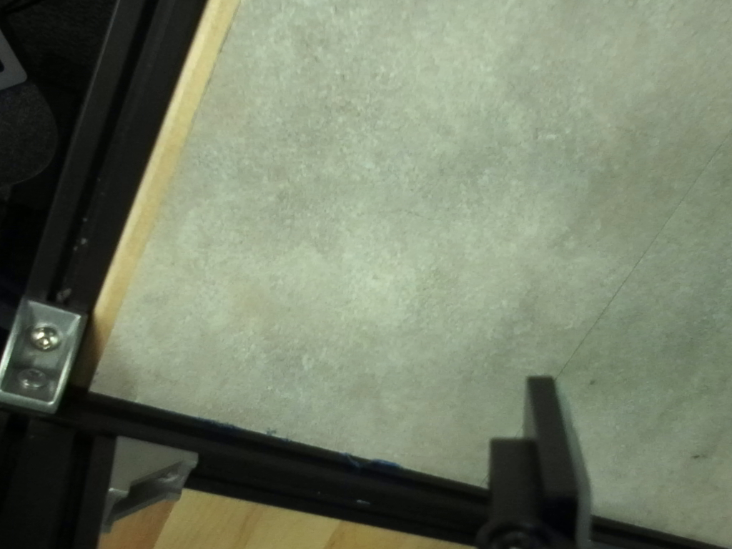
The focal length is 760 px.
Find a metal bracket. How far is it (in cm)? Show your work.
Position in the image: (47, 327)
Opposite edges: (22, 407), (55, 307)
Span in the image = √((55 - 22)² + (407 - 307)²) = 105 px
Actual span ≈ 3.4 cm
Distance from the camera = focal length × actual span / span in the image = 760 × 3.4 / 105 = 24.6 cm
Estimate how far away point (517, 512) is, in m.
0.116
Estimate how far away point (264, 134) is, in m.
0.235
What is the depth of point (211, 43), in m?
0.217
